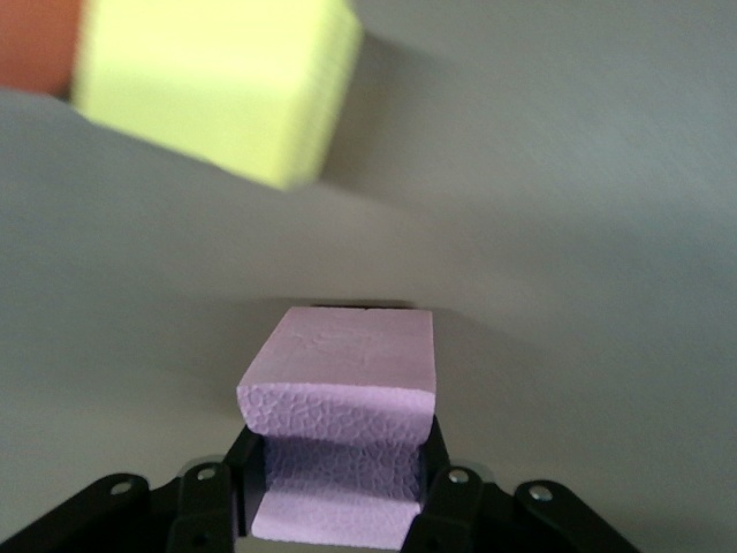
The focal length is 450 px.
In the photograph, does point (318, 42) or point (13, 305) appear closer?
point (318, 42)

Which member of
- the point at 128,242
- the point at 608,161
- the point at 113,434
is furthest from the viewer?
the point at 113,434

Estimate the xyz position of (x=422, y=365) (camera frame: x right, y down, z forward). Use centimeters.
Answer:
(1.6, 2.7, 14.1)

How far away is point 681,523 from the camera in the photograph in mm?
221

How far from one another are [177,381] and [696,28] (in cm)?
26.2

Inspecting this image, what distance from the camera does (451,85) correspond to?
173 mm

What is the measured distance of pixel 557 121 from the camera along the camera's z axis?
17.4 cm

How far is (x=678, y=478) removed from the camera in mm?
214

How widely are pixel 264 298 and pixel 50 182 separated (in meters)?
0.11

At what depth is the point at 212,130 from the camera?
0.13 meters

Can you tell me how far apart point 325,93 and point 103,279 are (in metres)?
0.14

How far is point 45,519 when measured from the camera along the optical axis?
9.6cm

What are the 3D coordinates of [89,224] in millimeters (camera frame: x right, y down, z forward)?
(-127, -26, 199)

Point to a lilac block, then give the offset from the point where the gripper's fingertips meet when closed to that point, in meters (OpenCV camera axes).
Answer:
[342,371], offset (0.001, -0.035, -0.029)

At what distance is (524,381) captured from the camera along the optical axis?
0.21 metres

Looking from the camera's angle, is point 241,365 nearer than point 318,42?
No

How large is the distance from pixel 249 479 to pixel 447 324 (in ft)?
0.35

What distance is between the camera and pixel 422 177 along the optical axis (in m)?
0.18
